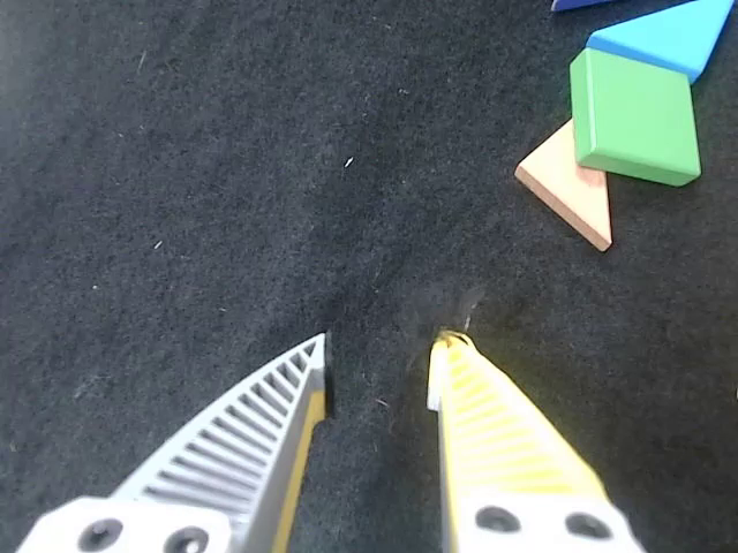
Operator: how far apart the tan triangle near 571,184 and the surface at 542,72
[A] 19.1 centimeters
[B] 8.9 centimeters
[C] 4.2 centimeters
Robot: C
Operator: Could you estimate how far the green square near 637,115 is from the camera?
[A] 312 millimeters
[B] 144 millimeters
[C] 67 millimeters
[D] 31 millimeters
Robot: B
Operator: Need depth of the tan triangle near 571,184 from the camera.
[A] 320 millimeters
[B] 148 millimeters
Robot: B
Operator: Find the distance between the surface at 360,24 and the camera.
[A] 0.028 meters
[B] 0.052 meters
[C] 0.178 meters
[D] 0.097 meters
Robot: C
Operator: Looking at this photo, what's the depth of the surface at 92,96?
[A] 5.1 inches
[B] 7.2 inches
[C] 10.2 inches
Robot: B
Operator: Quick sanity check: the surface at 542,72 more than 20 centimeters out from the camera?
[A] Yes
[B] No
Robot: B
